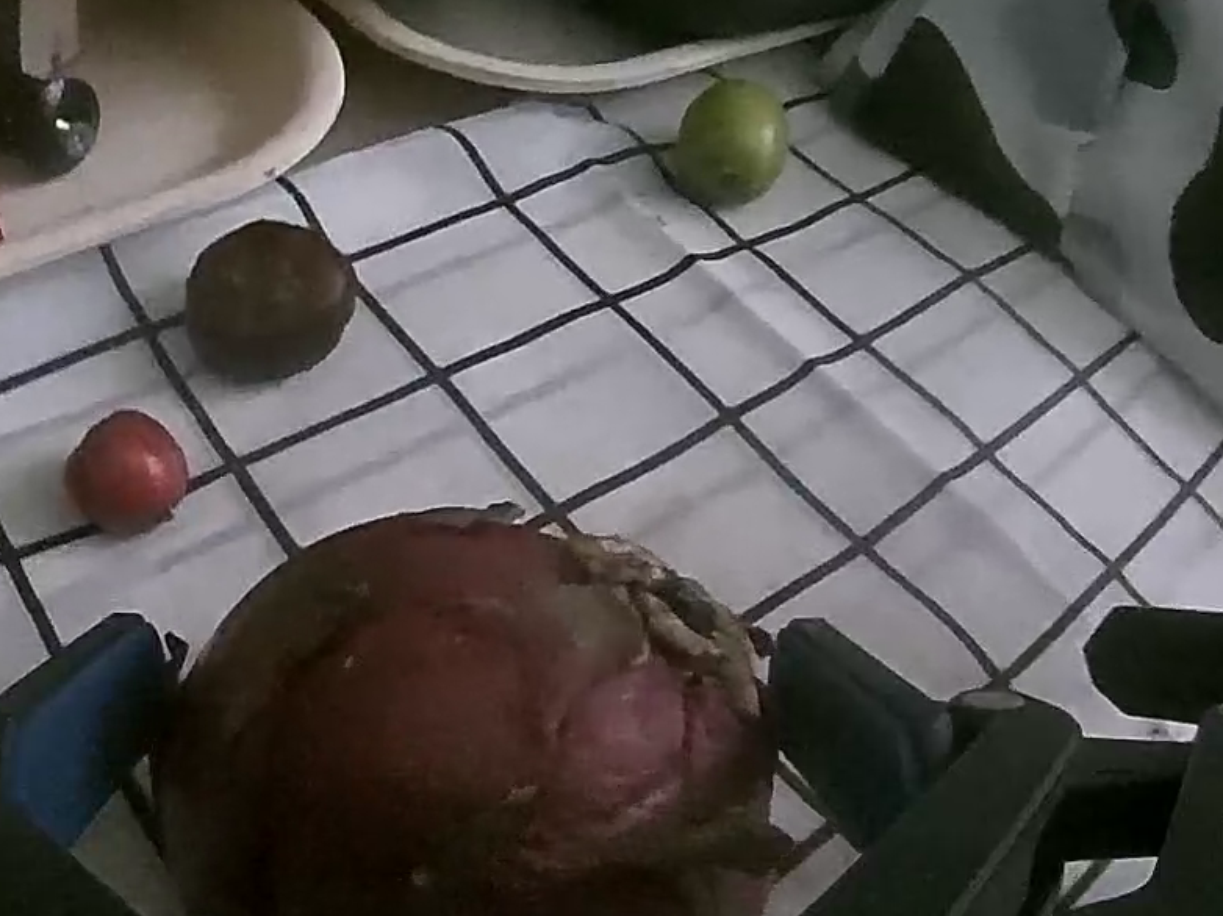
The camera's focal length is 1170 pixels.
Q1. If a tool must reach the pomegranate from the side facing the dark brown round fruit at <272, 300>, is that right or left, from the camera's view?
A1. Left.

Q2. Flicking between left and right images of a stereo camera here, which would appear to jump less: the small red fruit at <127, 471> or the pomegranate?
A2. The small red fruit.

Q3. If the photo were rotated 360 degrees, which side would the dark brown round fruit at <272, 300> end up on, left or right?
A3. Left.

Q4. Someone faces the lens and wants the green fruit at <734, 139>. Starting from the pomegranate, which way should they reach, their left or right?
A4. Left.

